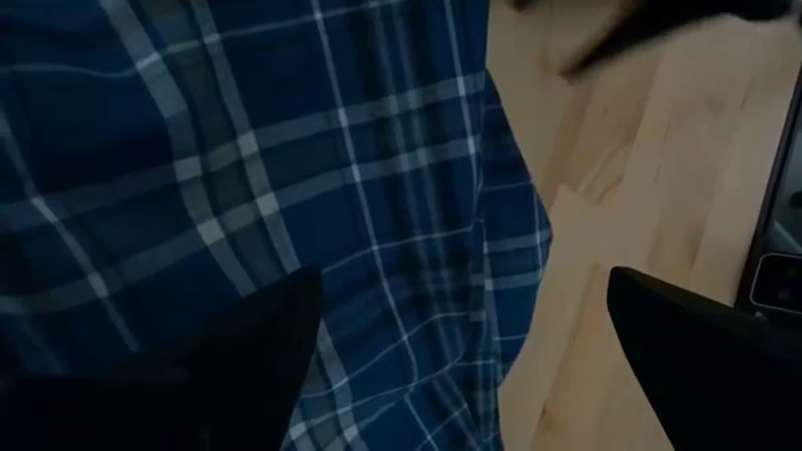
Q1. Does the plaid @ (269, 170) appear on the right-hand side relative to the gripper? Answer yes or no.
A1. no

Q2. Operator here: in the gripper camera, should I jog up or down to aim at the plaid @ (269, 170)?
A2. up

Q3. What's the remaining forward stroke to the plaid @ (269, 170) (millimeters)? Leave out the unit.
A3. 71

